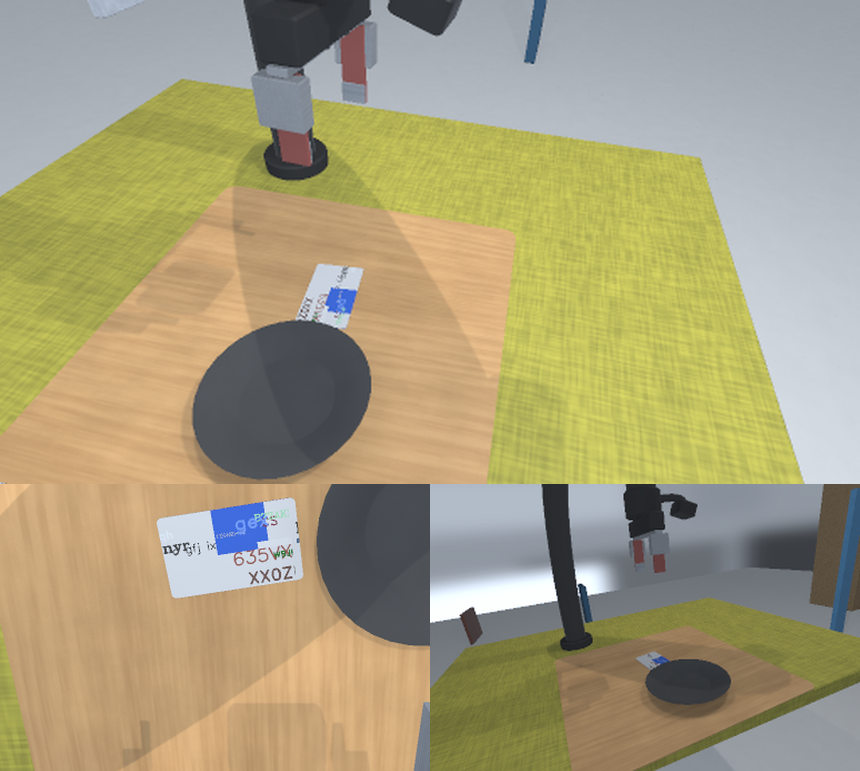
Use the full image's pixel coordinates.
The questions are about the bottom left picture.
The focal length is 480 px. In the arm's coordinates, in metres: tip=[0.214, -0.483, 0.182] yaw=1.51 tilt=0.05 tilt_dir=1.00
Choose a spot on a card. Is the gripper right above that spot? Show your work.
Card: at (231, 547)
Spot straight below the gripper: (207, 527)
Offset right in the picture ≈ 0.015 m
Offset up in the picture ≈ -0.014 m
Picture right, in the arm's axes = (cos(yaw), sin(yaw)) = (cos(1.51), sin(1.51)) = (0.061, 0.998)
Picture up, in the arm's axes = (-sin(yaw), cos(yaw)) = (-0.998, 0.061)
Move = offset right * picture right + offset up * picture up = 0.015 * (0.061, 0.998) + (-0.014) * (-0.998, 0.061) = (0.015, 0.014) m
Target = tip + move = (0.214, -0.483) + (0.015, 0.014) = (0.229, -0.469) m
Distance to move = sqrt(0.015^2 + 0.014^2) = 0.021 m
Lined up (within 0.02 m)? 0.021 >= 0.02, so no
